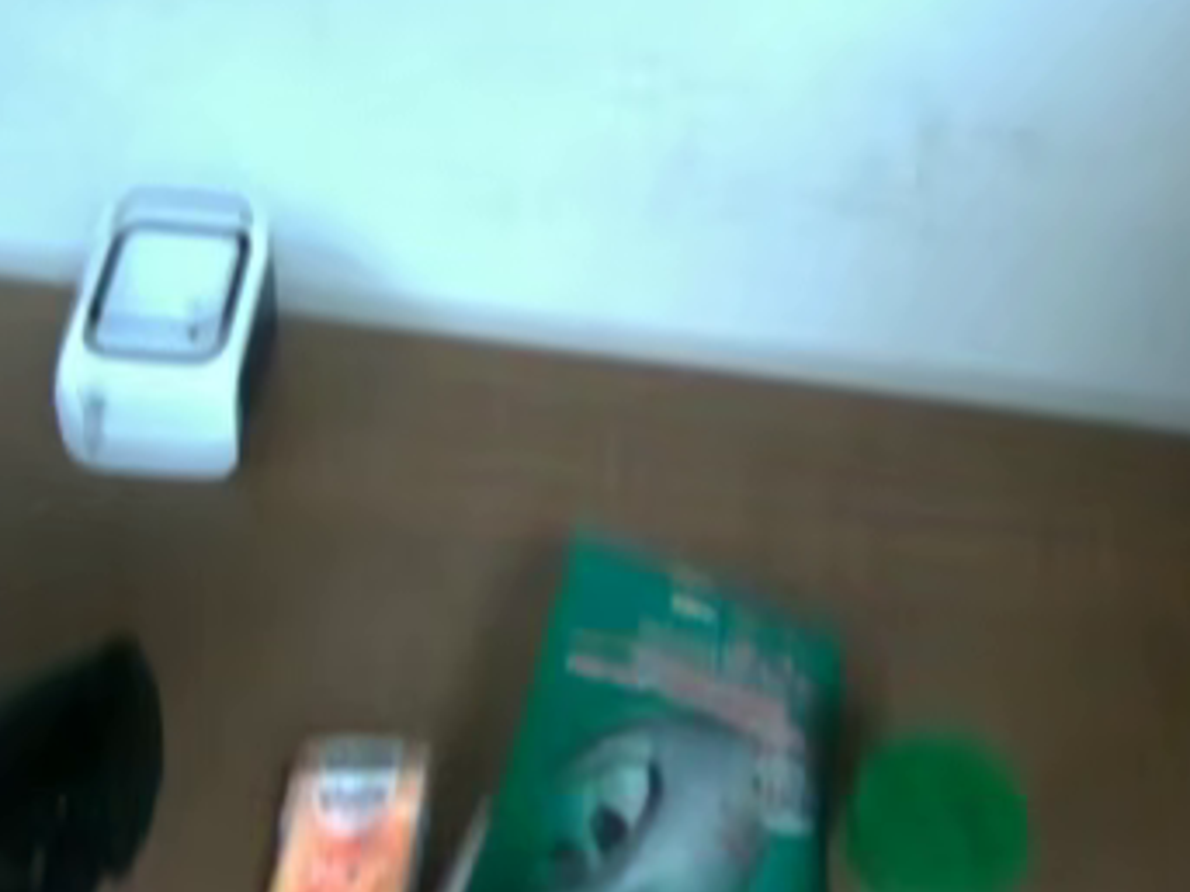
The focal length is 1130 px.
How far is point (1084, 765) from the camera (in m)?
0.525
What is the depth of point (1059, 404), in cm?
70.9
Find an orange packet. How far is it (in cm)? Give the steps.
Pixel: (352, 827)
Edges: (283, 827), (416, 849)
Apparent size = sqrt((416 - 283)^2 + (849 - 827)^2) = 135 px
Real size ≈ 5.4 cm
Distance = focal length * real size / apparent size = 1130 * 5.4 / 135 = 45.2 cm
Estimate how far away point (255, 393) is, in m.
0.629
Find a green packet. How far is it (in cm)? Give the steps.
Pixel: (650, 834)
Edges: (517, 733), (820, 824)
Apparent size = sqrt((820 - 517)^2 + (824 - 733)^2) = 316 px
Real size ≈ 12.4 cm
Distance = focal length * real size / apparent size = 1130 * 12.4 / 316 = 44.3 cm
